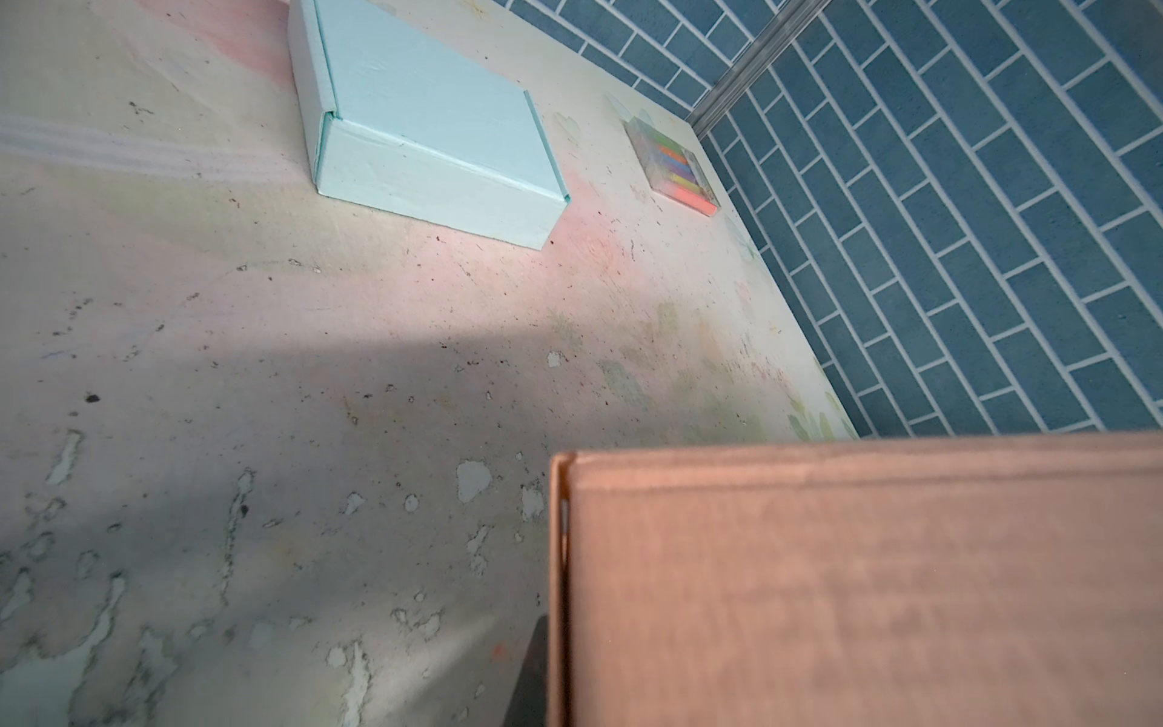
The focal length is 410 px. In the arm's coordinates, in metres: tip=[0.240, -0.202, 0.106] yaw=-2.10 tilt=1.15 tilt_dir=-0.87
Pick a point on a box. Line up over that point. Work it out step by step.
Box: at (426, 134)
Spot straight below the gripper: (562, 633)
Error right in the image ≈ -0.054 m
Error up in the image ≈ 0.223 m
Image right, in the arm's axes = (cos(yaw), sin(yaw)) = (cos(-2.10), sin(-2.10)) = (-0.505, -0.863)
Image up, in the arm's axes = (-sin(yaw), cos(yaw)) = (0.863, -0.505)
Move = error right * image right + error up * image up = -0.054 * (-0.505, -0.863) + 0.223 * (0.863, -0.505) = (0.220, -0.066) m
New position = tip + move = (0.240, -0.202) + (0.220, -0.066) = (0.460, -0.268) m
Distance to move = sqrt(0.220^2 + (-0.066)^2) = 0.230 m
Lined up already (within 0.02 m)? 0.230 >= 0.02, so no
